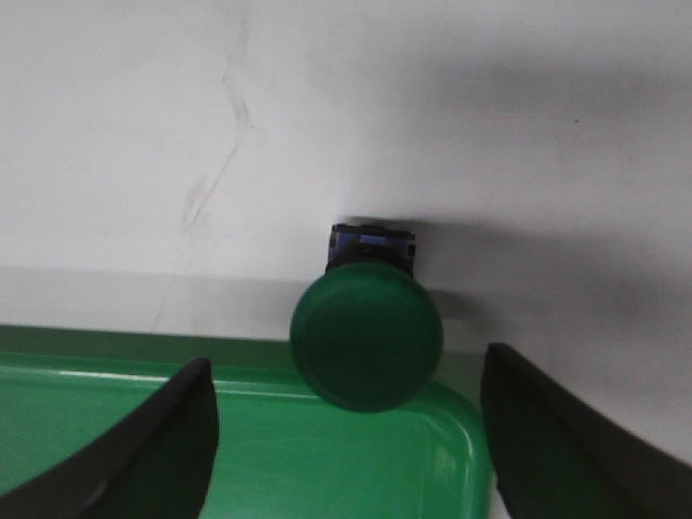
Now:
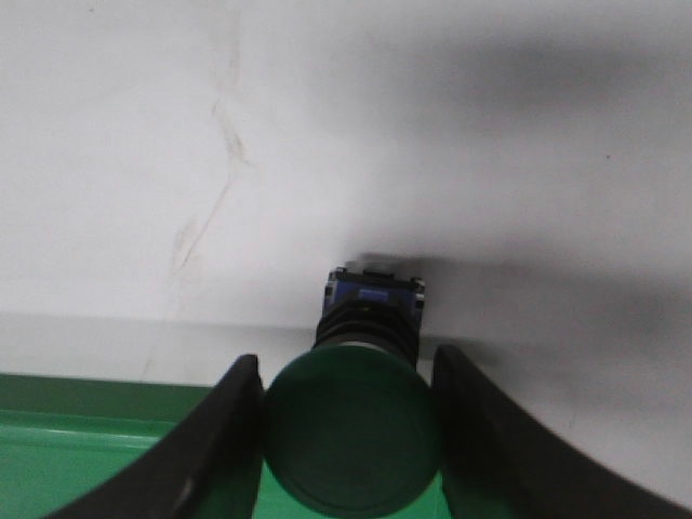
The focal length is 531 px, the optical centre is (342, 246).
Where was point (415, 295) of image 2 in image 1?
[408, 241]
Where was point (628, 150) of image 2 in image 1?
[596, 117]
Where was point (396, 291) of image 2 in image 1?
[391, 238]
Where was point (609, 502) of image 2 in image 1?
on the gripper
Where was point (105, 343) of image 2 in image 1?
[120, 296]
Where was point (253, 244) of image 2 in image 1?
[258, 204]
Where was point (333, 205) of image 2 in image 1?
[331, 168]
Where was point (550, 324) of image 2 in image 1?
[528, 277]
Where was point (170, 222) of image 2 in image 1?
[182, 183]
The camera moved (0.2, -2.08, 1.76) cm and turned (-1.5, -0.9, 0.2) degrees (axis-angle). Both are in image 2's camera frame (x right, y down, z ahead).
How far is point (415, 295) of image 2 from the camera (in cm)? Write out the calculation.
Same point in image 1: (408, 241)
Lens distortion: small
With the camera's turn undone = (408, 241) rotated by (1.5, 0.9, -0.2) degrees = (416, 227)
Parallax in y = 227 - 295 = -68 px
Pixels from centre = 227 - 246 = -19 px
Depth = (focal length * move down - pixels from centre * move ahead) / parallax = (531 * (-2.08) - (-19) * 1.76) / (-68) = (-1104.48 - (-33.44)) / (-68) = -1071.04 / (-68) = 15.8 cm
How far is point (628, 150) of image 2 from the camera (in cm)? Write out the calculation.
Same point in image 1: (596, 117)
Lens distortion: small
With the camera's turn undone = (596, 117) rotated by (1.5, 0.9, -0.2) degrees = (608, 100)
Parallax in y = 100 - 150 = -50 px
Pixels from centre = 100 - 246 = -146 px
Depth = (focal length * move down - pixels from centre * move ahead) / parallax = (531 * (-2.08) - (-146) * 1.76) / (-50) = (-1104.48 - (-256.96)) / (-50) = -847.52 / (-50) = 17.0 cm
